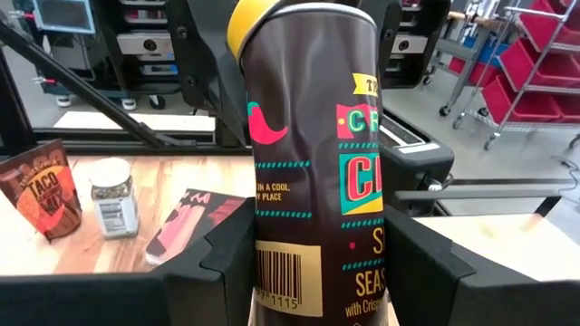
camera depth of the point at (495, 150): 262.7cm
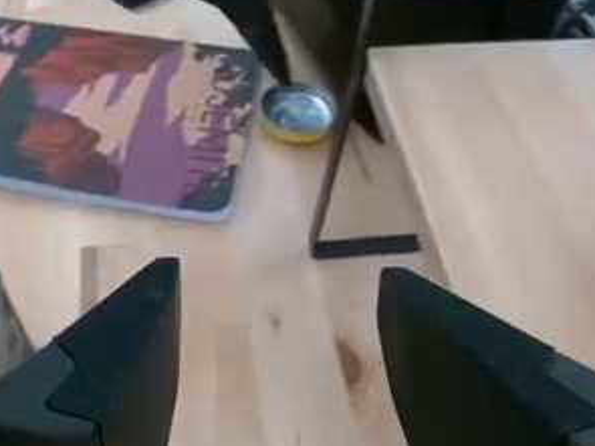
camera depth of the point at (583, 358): 19.2cm
